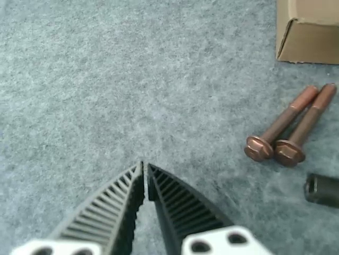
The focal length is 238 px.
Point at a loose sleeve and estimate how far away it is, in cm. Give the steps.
Pixel: (322, 190)
Edge pixels: (319, 204), (326, 176)
Apparent span = sqrt((326 - 319)**2 + (204 - 176)**2) = 29 px
Actual span ~ 1.7 cm
Depth = focal length * actual span / apparent span = 238 * 1.7 / 29 = 14.0 cm
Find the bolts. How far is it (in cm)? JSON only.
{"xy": [279, 124], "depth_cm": 16.5}
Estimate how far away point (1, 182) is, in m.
0.19
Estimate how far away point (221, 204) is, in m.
0.16
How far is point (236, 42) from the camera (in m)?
0.21
